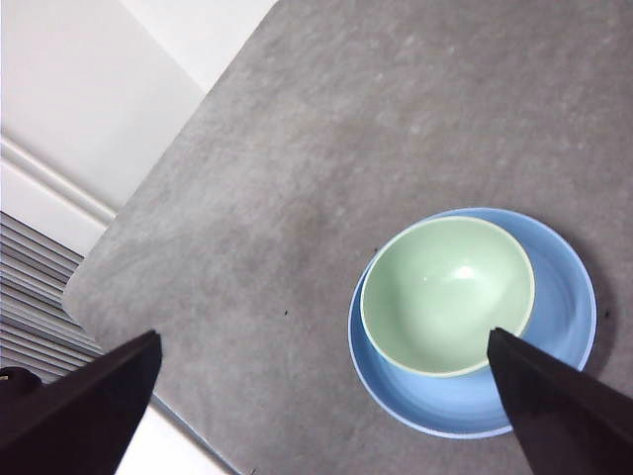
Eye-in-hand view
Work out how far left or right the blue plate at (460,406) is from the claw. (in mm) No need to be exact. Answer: For the blue plate at (460,406): 106 millimetres to the right.
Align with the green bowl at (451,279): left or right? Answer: From what I can see, right.
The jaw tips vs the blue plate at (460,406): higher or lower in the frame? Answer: The jaw tips are higher in the frame.
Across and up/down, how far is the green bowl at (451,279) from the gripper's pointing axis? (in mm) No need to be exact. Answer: The sideways and vertical offset from the gripper's axis to the green bowl at (451,279) is 116 millimetres to the right and 113 millimetres down.
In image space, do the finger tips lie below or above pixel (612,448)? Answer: The finger tips appear above pixel (612,448) in the picture.
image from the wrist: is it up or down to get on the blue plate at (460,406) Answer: The gripper should go down.
